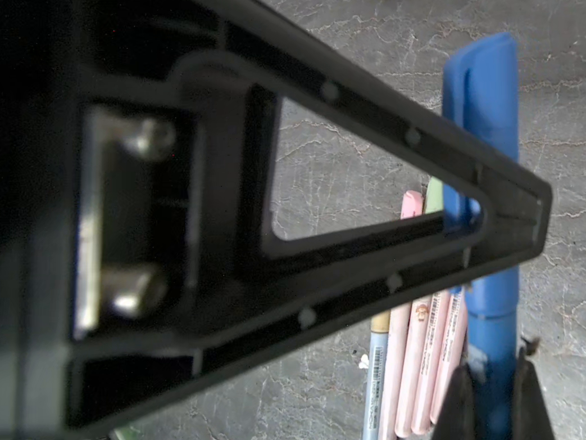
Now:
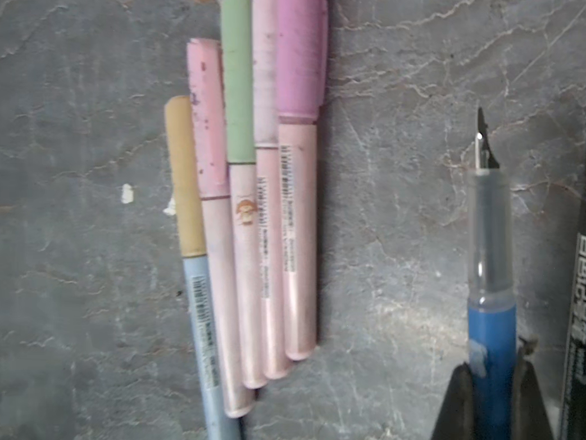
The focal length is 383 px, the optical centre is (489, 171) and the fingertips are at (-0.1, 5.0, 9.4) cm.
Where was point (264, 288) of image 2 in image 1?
[424, 368]
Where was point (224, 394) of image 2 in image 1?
[379, 436]
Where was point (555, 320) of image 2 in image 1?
out of view
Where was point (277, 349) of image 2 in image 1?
[423, 413]
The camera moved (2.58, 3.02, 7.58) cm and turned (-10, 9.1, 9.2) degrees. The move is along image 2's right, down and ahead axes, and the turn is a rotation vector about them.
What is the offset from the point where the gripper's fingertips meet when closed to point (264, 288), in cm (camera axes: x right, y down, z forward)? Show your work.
Same point in image 1: (424, 368)
Lens distortion: small
With the camera's turn undone = (424, 368) rotated by (10, -9.1, -9.2) degrees = (393, 307)
Disparity in x = 393 − 264 = 129 px
Pixels from centre = 393 − 489 = -96 px
Depth = (focal length × move right − pixels from centre × move ahead) ÷ disparity = (383 × 2.58 − (-96) × 7.58) ÷ 129 = (988.14 − (-727.68)) ÷ 129 = 1715.82 ÷ 129 = 13.3 cm
Right of the camera ≈ -7.9 cm
Down from the camera ≈ 3.8 cm
From the fingertips = (right, down, depth) − fingertips = (-7.9, 3.8, 13.3) − (-0.1, 5.0, 9.4) = (-7.8, -1.2, 3.9) cm
If I closed now, would that point be between the fingertips? no
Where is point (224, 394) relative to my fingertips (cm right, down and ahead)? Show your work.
Same point in image 1: (379, 436)
Lens distortion: small
With the camera's turn undone = (379, 436) rotated by (10, -9.1, -9.2) degrees = (362, 374)
Disparity in x = 362 − 224 = 138 px
Pixels from centre = 362 − 489 = -127 px
Depth = (focal length × move right − pixels from centre × move ahead) ÷ disparity = (383 × 2.58 − (-127) × 7.58) ÷ 138 = (988.14 − (-962.66)) ÷ 138 = 1950.8 ÷ 138 = 14.1 cm
Right of the camera ≈ -9.8 cm
Down from the camera ≈ 7.7 cm
From the fingertips = (right, down, depth) − fingertips = (-9.8, 7.7, 14.1) − (-0.1, 5.0, 9.4) = (-9.7, 2.7, 4.7) cm
If I closed now, would that point be between the fingertips? no
